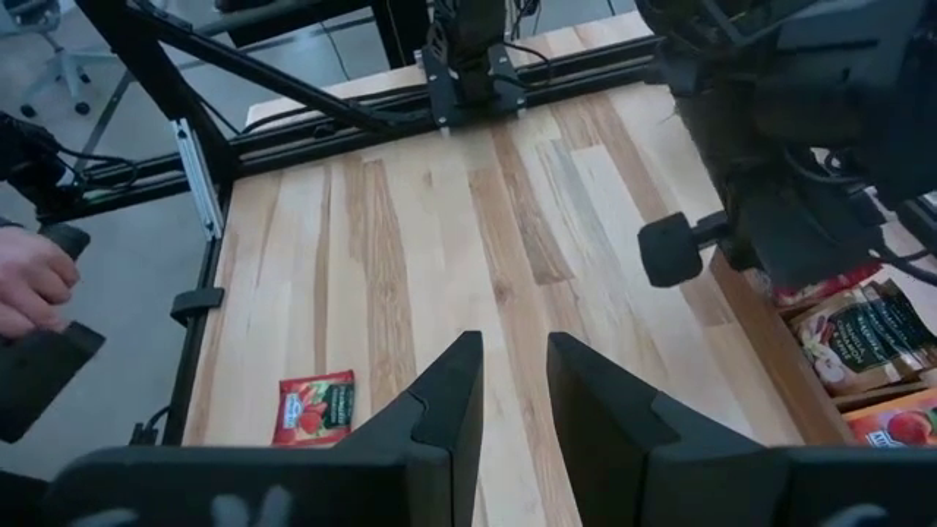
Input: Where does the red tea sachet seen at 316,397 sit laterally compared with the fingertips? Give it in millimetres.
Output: The TCP must translate sideways to align with the red tea sachet seen at 316,397, by 154mm to the left.
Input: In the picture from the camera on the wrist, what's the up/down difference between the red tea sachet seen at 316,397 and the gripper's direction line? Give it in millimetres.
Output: Looking through the wrist camera, the vertical separation between the gripper's forward line and the red tea sachet seen at 316,397 is 214mm down.
